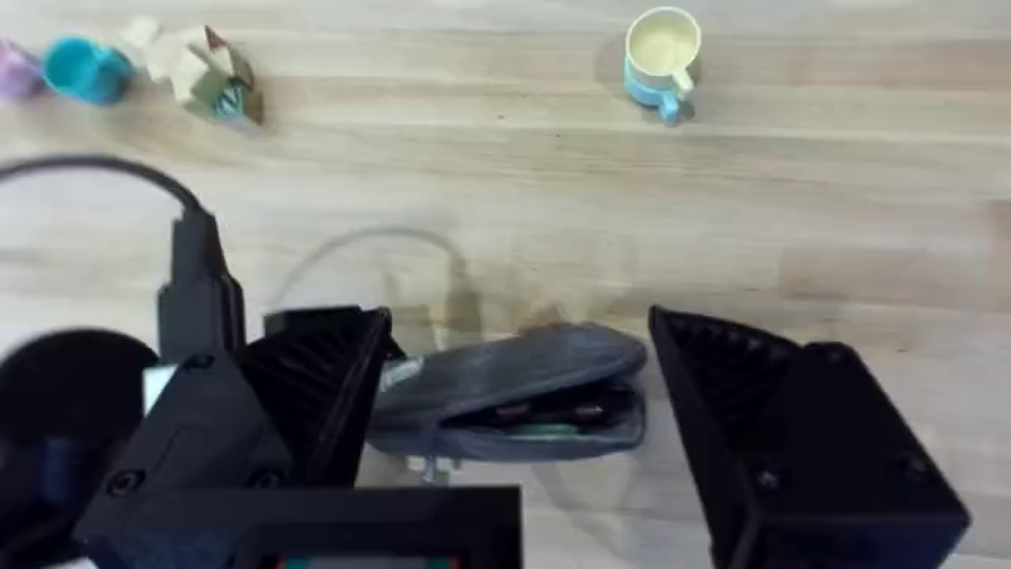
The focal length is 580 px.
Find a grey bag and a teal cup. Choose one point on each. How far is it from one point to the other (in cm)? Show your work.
Grey bag: pixel (528, 397), depth ≈ 40.8 cm
Teal cup: pixel (86, 70), depth ≈ 54.7 cm
Difference across the image ≈ 50.2 cm
Depth difference = 54.7 − 40.8 = 13.9 cm
Straight-line distance = √(difference across the image² + depth difference²) = √(50.2² + 13.9²) = 52.1 cm
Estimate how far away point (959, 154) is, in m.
0.472
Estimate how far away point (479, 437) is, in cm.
39.4
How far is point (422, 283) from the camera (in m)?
0.505
